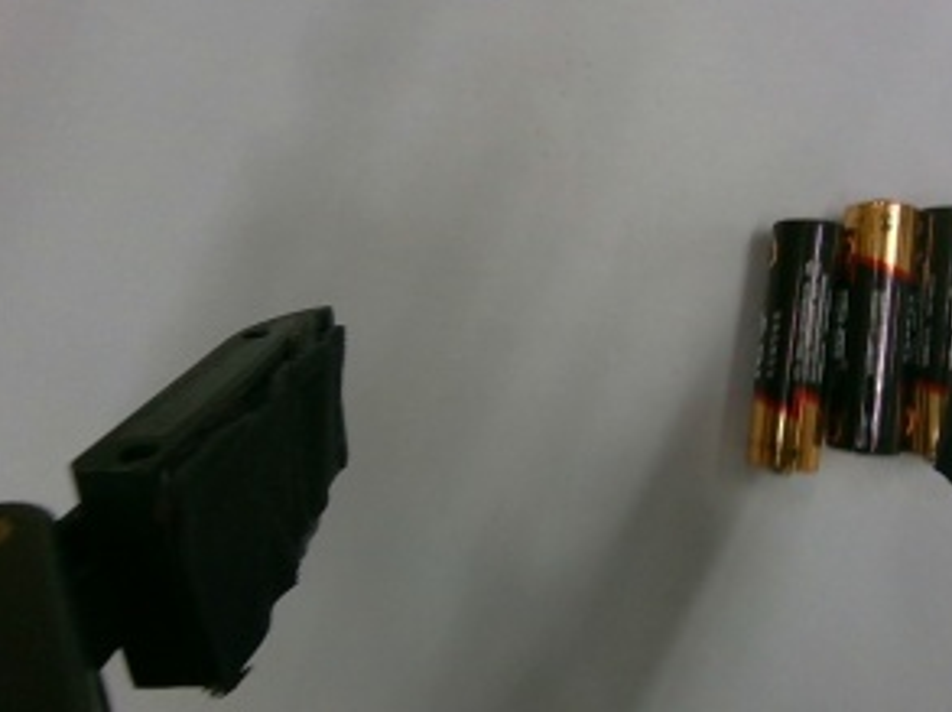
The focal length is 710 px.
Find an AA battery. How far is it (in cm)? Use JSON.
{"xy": [787, 408], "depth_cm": 13.8}
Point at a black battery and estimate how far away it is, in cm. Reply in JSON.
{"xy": [878, 264], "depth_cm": 13.4}
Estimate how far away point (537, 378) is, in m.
0.150
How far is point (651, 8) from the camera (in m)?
0.150
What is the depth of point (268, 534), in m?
0.074
